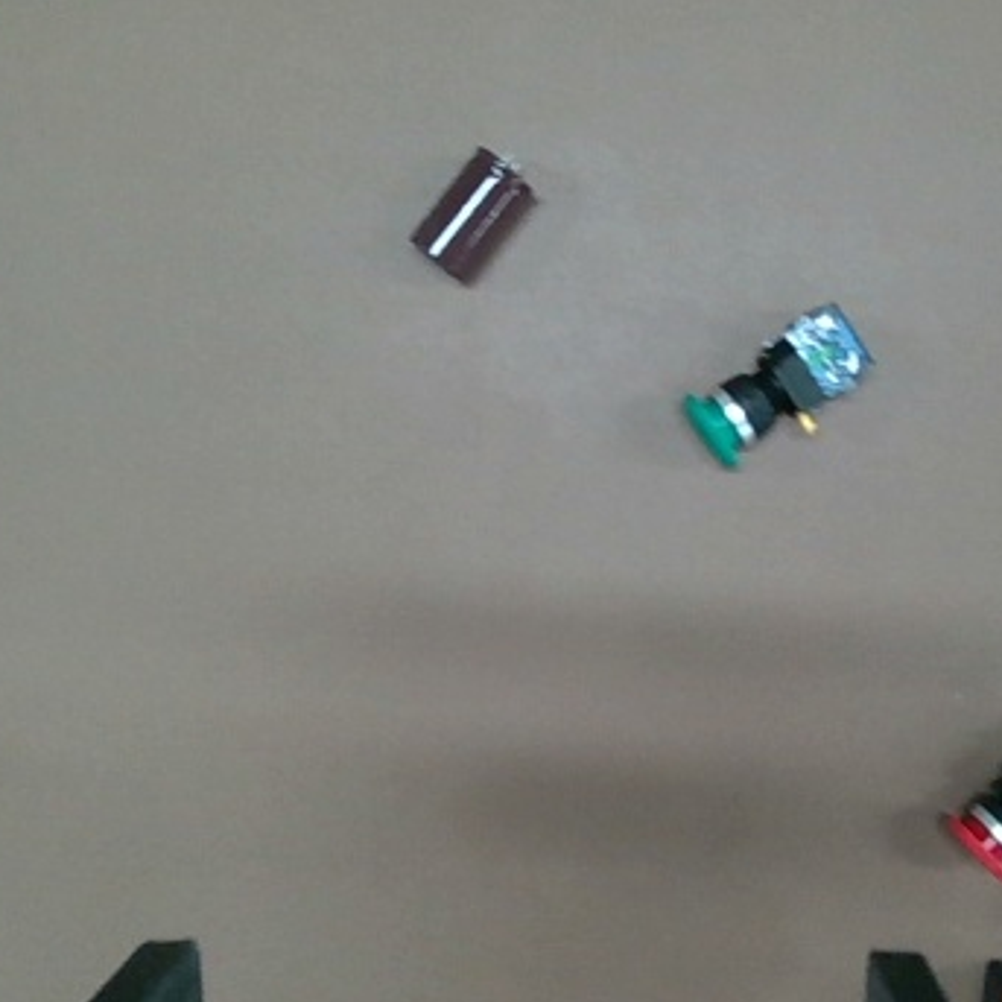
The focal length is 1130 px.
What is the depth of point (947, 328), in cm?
50.7
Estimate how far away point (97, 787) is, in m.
0.54
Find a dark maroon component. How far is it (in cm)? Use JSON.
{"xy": [483, 205], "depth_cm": 48.0}
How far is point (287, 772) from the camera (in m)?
0.54
